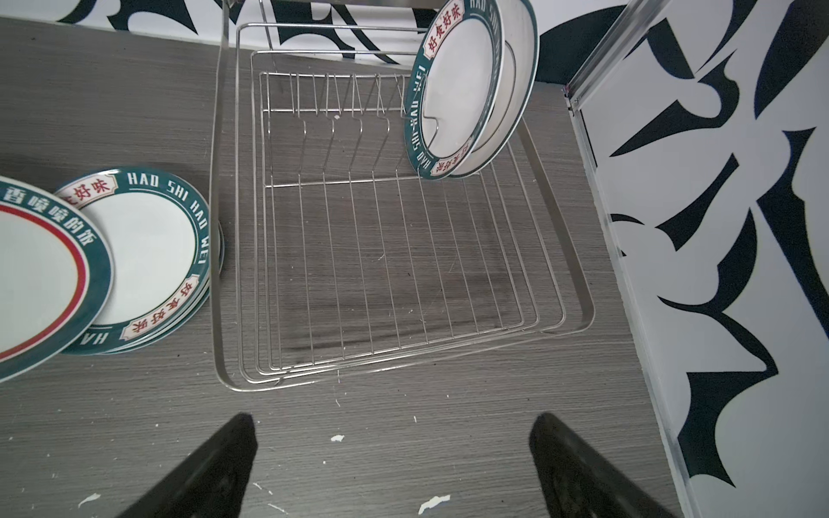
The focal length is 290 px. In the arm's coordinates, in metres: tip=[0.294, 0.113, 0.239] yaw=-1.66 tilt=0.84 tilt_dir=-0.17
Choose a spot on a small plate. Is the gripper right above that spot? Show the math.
Small plate: at (145, 207)
Going straight down, the gripper lands at: (373, 397)
Gap right in the picture ≈ -0.243 m
Gap up in the picture ≈ 0.174 m
Picture right, in the arm's axes = (cos(yaw), sin(yaw)) = (cos(-1.66), sin(-1.66)) = (-0.089, -0.996)
Picture up, in the arm's axes = (-sin(yaw), cos(yaw)) = (0.996, -0.089)
Move = gap right · picture right + gap up · picture up = -0.243 · (-0.089, -0.996) + 0.174 · (0.996, -0.089) = (0.195, 0.227) m
New position = tip + move = (0.294, 0.113) + (0.195, 0.227) = (0.489, 0.340) m
Distance to move = √(0.195² + 0.227²) = 0.299 m
Lined up (within 0.02 m)? 0.299 ≥ 0.02, so no
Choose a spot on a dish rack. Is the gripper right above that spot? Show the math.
Dish rack: at (384, 268)
Going straight down, the gripper lands at: (373, 397)
Gap right in the picture ≈ 0.009 m
Gap up in the picture ≈ 0.135 m
Picture right, in the arm's axes = (cos(yaw), sin(yaw)) = (cos(-1.66), sin(-1.66)) = (-0.089, -0.996)
Picture up, in the arm's axes = (-sin(yaw), cos(yaw)) = (0.996, -0.089)
Move = gap right · picture right + gap up · picture up = 0.009 · (-0.089, -0.996) + 0.135 · (0.996, -0.089) = (0.134, -0.021) m
New position = tip + move = (0.294, 0.113) + (0.134, -0.021) = (0.428, 0.092) m
Distance to move = √(0.134² + (-0.021)²) = 0.136 m
Lined up (within 0.02 m)? 0.136 ≥ 0.02, so no
